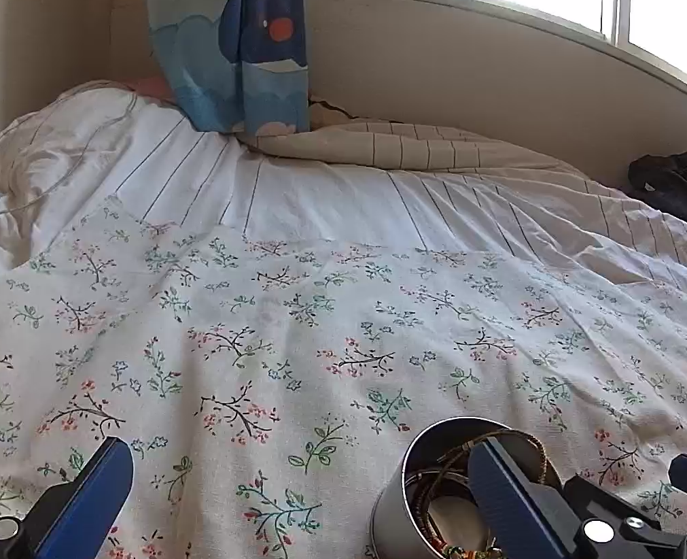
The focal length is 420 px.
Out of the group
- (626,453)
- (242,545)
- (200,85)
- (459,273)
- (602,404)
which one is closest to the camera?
(242,545)

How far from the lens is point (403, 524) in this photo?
16.4cm

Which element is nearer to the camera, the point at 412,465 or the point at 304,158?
the point at 412,465

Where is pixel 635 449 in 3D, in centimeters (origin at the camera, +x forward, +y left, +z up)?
(23.7, -22.2, -11.6)

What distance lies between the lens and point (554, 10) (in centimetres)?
97.8

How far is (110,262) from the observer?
42.1 cm

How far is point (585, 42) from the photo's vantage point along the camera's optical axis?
87.9 centimetres

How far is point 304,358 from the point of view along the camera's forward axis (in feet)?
1.010

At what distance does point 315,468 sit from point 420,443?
0.212ft

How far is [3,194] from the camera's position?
459mm

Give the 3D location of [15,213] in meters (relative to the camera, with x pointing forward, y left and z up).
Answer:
(0.413, 0.414, 0.098)

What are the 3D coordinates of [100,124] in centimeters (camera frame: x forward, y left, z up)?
(57.0, 38.7, 26.7)

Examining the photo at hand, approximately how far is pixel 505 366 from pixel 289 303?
0.648 ft

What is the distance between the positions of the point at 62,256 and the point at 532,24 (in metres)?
1.149

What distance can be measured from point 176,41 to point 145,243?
50.2 centimetres

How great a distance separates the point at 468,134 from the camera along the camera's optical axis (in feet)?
2.998

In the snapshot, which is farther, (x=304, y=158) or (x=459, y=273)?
(x=304, y=158)

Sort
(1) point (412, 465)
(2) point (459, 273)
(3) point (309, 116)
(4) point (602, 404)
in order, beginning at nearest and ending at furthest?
(1) point (412, 465), (4) point (602, 404), (2) point (459, 273), (3) point (309, 116)

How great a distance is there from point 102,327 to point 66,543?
30.8cm

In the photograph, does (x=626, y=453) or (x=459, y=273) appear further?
(x=459, y=273)

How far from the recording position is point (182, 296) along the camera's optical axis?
0.374 meters

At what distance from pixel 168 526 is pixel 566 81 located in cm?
122.5

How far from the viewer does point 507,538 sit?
80mm
